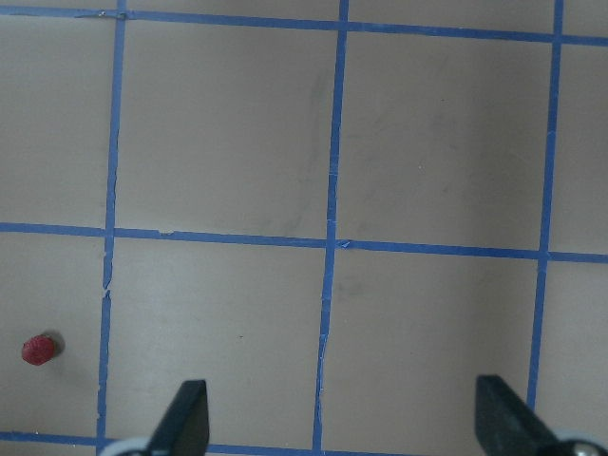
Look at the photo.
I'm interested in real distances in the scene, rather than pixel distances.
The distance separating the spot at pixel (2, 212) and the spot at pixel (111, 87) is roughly 184 millimeters.
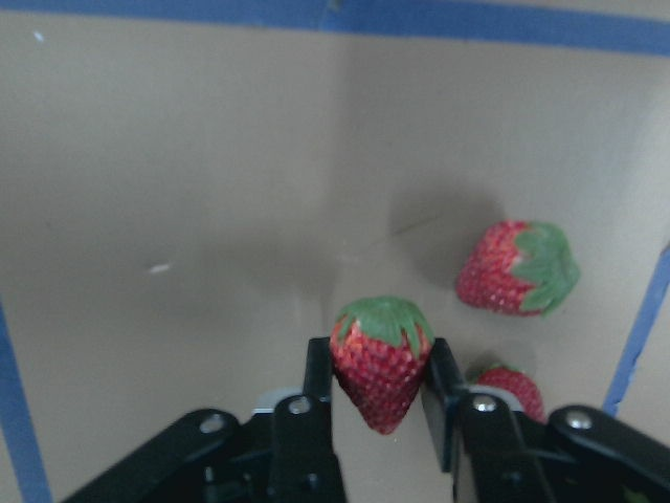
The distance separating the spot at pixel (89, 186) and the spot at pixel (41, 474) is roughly 112 millimeters.
